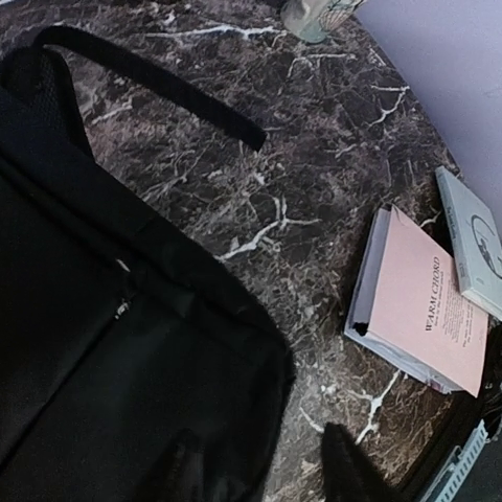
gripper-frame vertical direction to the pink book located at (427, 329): down
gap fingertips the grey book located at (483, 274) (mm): 433
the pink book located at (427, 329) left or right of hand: right
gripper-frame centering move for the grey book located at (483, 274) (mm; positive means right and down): 297, 104
